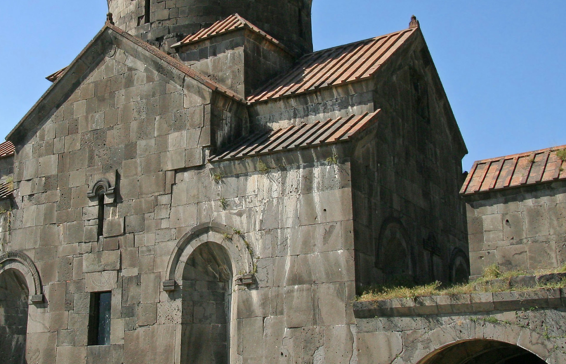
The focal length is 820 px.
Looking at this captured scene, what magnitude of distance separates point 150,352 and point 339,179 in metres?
3.78

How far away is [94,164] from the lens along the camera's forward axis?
43.9 ft

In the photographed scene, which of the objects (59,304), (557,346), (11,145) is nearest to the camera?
(557,346)

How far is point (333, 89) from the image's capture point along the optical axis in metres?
12.6

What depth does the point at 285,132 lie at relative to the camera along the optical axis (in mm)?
12306

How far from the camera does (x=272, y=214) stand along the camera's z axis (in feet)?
37.7

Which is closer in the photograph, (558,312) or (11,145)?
(558,312)

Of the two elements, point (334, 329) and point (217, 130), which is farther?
point (217, 130)

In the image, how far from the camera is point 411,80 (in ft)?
46.5

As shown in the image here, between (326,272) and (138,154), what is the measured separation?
3892 mm

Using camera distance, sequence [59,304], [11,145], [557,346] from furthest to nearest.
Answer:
[11,145] → [59,304] → [557,346]

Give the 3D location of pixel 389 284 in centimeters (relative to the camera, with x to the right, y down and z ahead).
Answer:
(144, 139, 1140)

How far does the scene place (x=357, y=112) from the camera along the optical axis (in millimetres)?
12382

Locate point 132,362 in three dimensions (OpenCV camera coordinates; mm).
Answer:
(-2210, 2663, 12090)

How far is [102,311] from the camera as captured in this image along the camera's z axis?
12.8m

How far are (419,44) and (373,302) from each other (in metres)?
5.98

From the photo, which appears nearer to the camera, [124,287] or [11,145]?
[124,287]

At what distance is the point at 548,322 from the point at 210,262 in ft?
16.2

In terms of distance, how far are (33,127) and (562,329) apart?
30.3 ft

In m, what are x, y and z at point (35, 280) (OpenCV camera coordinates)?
(-4.11, 1.64, 13.47)

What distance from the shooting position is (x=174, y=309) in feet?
39.2

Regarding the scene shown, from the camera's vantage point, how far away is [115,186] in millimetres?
12994

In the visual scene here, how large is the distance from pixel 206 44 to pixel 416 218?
460cm
